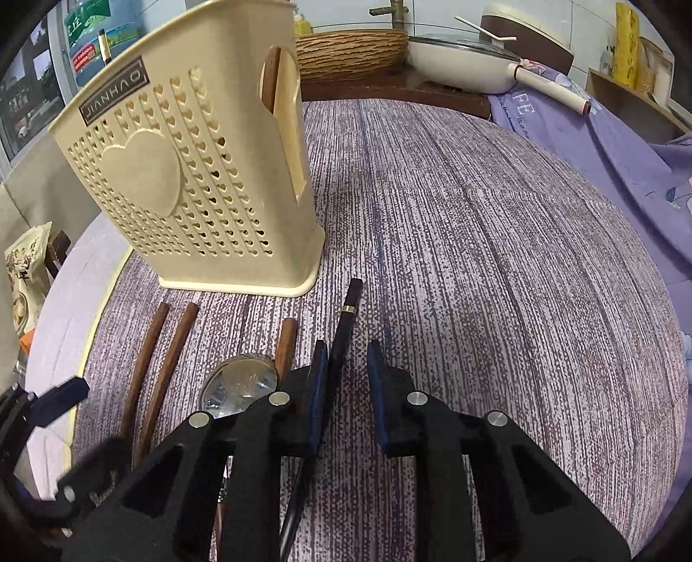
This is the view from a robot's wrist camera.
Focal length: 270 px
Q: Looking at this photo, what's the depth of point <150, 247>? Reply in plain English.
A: By my estimate, point <150, 247> is 14.2 cm from the camera.
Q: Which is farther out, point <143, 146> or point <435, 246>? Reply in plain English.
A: From the camera's viewpoint, the farther of point <143, 146> and point <435, 246> is point <435, 246>.
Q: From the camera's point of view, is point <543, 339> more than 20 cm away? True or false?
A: false
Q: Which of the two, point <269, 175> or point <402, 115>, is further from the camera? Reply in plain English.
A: Between point <269, 175> and point <402, 115>, the greater distance from the camera belongs to point <402, 115>.
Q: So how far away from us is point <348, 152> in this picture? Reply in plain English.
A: The depth of point <348, 152> is 26.6 cm.
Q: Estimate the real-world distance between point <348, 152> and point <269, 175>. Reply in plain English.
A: Straight-line distance, point <348, 152> to point <269, 175>: 19.6 cm.
